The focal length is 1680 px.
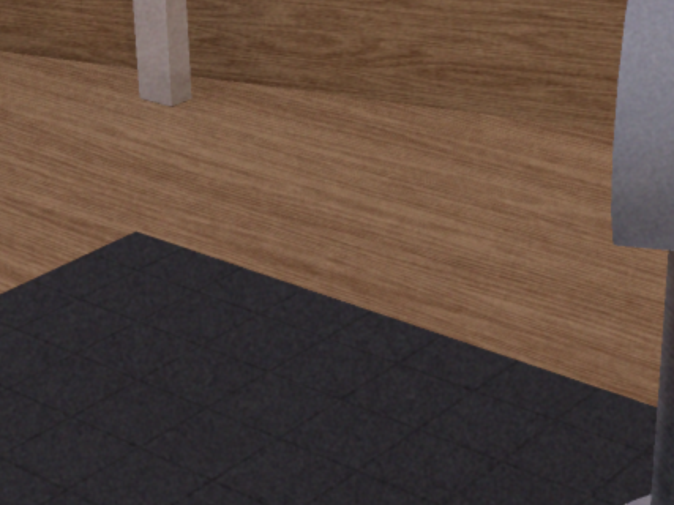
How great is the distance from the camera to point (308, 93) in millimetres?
2944

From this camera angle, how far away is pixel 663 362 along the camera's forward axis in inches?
17.97

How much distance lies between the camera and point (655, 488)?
472 millimetres

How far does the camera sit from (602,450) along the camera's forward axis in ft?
2.017

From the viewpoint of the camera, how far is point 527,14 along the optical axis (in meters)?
2.728

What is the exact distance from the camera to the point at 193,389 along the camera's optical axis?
0.660 m

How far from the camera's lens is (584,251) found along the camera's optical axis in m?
2.322

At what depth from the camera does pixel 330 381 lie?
0.664 m

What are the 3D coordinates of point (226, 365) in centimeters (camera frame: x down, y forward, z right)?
(4.6, 67.7, -4.5)

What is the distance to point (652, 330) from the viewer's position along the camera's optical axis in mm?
2106
